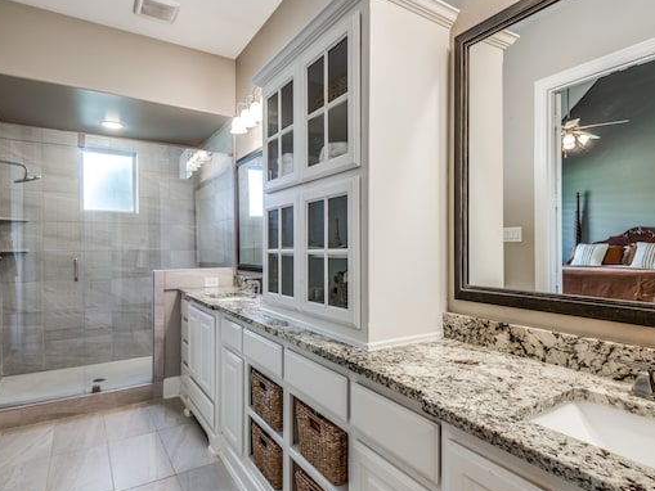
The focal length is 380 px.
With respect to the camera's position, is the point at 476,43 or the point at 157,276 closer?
the point at 476,43

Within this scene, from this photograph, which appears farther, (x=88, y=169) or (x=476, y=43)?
(x=88, y=169)

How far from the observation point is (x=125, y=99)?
2.89 meters

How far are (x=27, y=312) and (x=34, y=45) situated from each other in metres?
2.21

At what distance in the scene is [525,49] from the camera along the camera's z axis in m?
1.34

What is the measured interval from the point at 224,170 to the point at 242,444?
2394 mm

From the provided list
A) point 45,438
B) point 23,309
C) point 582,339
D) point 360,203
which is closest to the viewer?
point 582,339

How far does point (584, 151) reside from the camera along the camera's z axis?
1177 mm

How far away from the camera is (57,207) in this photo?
3.39 meters

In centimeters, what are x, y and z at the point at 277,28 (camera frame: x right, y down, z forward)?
(-36, -153, 269)

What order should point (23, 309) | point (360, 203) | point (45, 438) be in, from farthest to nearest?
1. point (23, 309)
2. point (45, 438)
3. point (360, 203)

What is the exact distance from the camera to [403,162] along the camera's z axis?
1.44 metres

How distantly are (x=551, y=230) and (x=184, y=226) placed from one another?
3.35m

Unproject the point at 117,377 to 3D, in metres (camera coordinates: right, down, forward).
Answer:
(-1.77, 1.11, 3.13)

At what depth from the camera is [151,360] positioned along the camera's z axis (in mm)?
3120

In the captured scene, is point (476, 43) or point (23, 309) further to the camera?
point (23, 309)

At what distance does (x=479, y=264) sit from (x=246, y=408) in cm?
129

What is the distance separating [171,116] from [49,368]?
8.14 ft

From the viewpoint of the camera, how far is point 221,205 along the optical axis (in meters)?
3.55

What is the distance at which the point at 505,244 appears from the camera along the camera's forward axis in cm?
140

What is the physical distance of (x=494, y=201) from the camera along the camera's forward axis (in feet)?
4.71

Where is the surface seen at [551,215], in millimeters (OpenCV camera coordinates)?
(728, -98, 1268)

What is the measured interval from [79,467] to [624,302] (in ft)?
8.81
